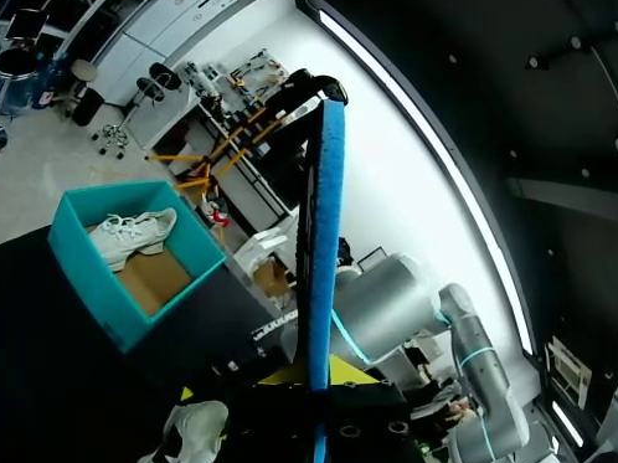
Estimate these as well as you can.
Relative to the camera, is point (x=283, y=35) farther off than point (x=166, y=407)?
Yes
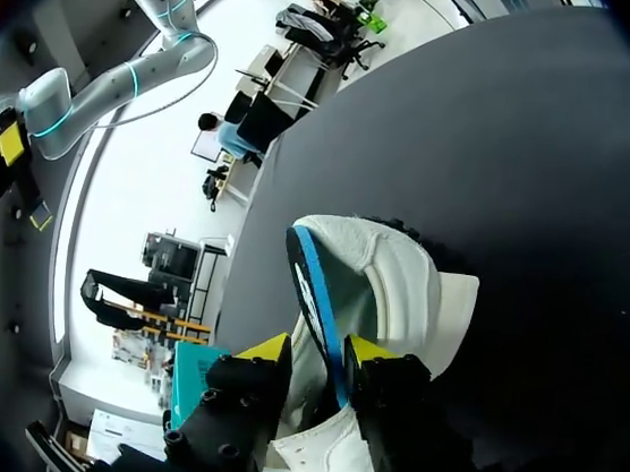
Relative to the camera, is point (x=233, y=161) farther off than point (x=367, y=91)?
Yes
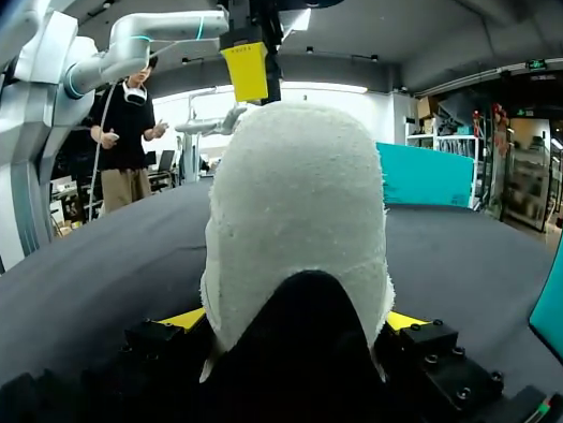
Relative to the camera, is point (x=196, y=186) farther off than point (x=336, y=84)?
No
